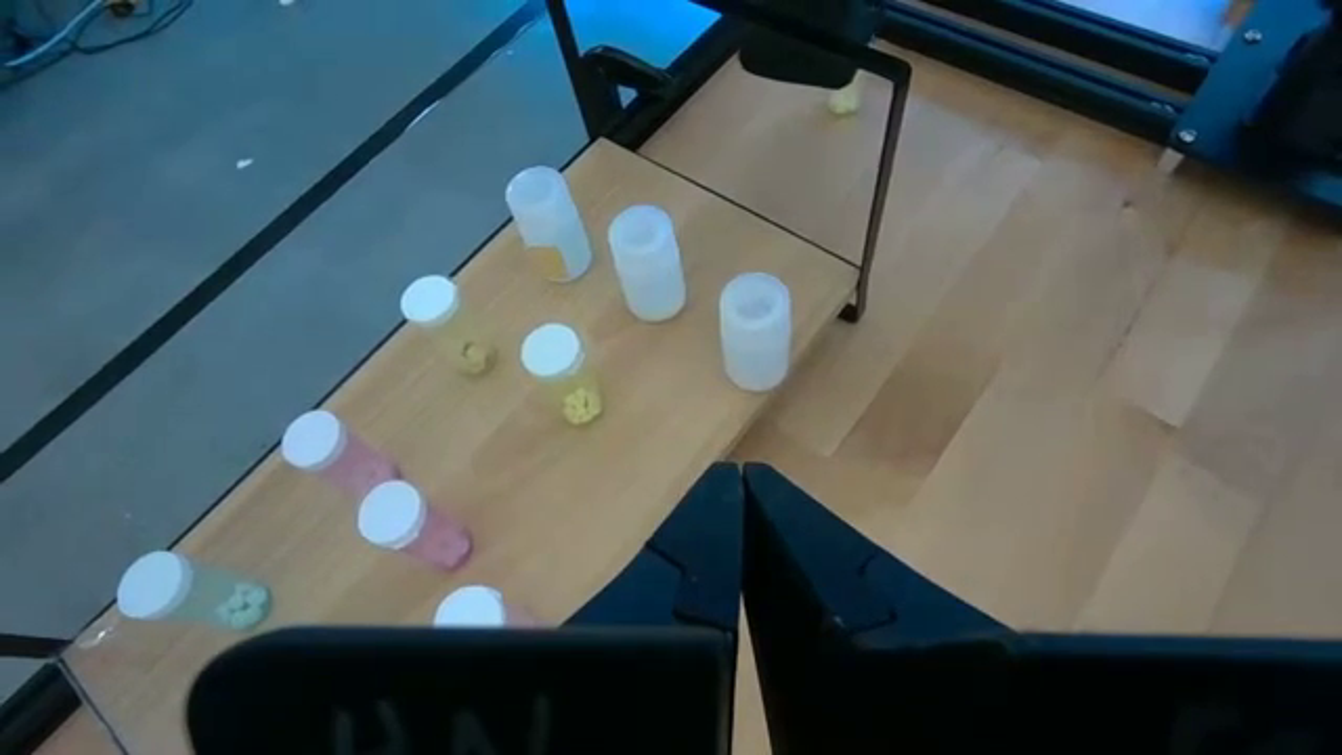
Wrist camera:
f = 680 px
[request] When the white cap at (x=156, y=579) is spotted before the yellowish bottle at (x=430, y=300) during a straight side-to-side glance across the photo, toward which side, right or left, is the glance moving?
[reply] right
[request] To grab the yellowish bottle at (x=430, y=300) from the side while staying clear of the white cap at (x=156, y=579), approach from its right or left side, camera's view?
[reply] right
